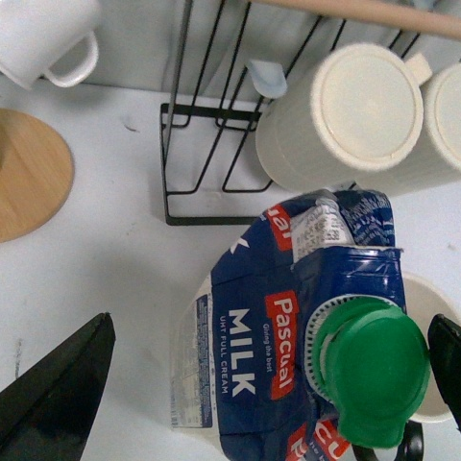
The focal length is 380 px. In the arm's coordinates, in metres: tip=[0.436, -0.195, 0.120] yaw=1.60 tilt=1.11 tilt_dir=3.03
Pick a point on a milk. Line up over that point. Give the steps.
Milk: pixel (248, 365)
Spot straight below the gripper: (201, 373)
Offset right in the image: about 0.011 m
Offset up in the image: about -0.002 m
Image right, in the arm's axes = (cos(yaw), sin(yaw)) = (cos(1.60), sin(1.60)) = (-0.029, 1.000)
Image up, in the arm's axes = (-sin(yaw), cos(yaw)) = (-1.000, -0.029)
Move = offset right * image right + offset up * image up = 0.011 * (-0.029, 1.000) + (-0.002) * (-1.000, -0.029) = (0.002, 0.011) m
Target = tip + move = (0.436, -0.195) + (0.002, 0.011) = (0.438, -0.184) m
Length of the move = sqrt(0.002^2 + 0.011^2) = 0.011 m
Lined up before moving (within 0.02 m)? 0.011 < 0.02, so yes
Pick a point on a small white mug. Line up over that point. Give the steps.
Small white mug: pixel (22, 33)
Spot straight below the gripper: (201, 373)
Offset right in the image: about -0.109 m
Offset up in the image: about 0.159 m
Image right, in the arm's axes = (cos(yaw), sin(yaw)) = (cos(1.60), sin(1.60)) = (-0.029, 1.000)
Image up, in the arm's axes = (-sin(yaw), cos(yaw)) = (-1.000, -0.029)
Move = offset right * image right + offset up * image up = -0.109 * (-0.029, 1.000) + 0.159 * (-1.000, -0.029) = (-0.156, -0.114) m
Target = tip + move = (0.436, -0.195) + (-0.156, -0.114) = (0.280, -0.309) m
Length of the move = sqrt((-0.156)^2 + (-0.114)^2) = 0.193 m
Lined up before moving (within 0.02 m)? 0.193 >= 0.02, so no
